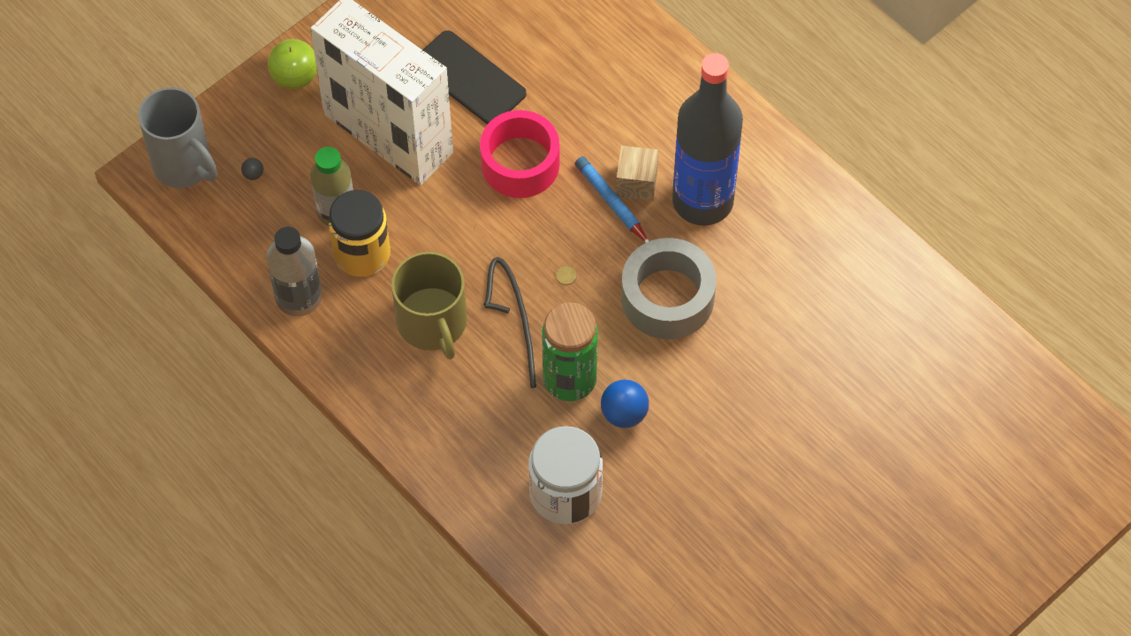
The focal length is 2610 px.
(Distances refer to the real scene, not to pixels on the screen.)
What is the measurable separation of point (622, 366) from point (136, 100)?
4.655 ft

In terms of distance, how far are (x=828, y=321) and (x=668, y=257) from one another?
20.7 centimetres

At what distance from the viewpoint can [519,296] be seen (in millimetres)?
3142

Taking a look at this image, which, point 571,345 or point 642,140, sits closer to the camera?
point 571,345

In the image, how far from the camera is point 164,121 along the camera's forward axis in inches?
126.31

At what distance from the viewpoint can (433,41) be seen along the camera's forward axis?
3.31 meters

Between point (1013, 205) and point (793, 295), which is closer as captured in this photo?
point (793, 295)

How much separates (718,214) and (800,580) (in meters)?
0.48

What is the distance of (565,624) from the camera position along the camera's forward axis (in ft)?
9.70

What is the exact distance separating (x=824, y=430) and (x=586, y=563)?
0.33m

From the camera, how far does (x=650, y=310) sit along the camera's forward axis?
308.6 cm

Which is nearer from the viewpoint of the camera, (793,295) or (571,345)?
(571,345)

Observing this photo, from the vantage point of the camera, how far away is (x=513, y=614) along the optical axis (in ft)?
12.53

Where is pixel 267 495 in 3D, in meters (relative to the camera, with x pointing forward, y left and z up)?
(3.908, 0.446, -0.266)

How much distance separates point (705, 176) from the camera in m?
3.09

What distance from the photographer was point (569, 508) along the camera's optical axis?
2966mm

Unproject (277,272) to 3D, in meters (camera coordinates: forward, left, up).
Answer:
(3.050, 0.336, 0.053)
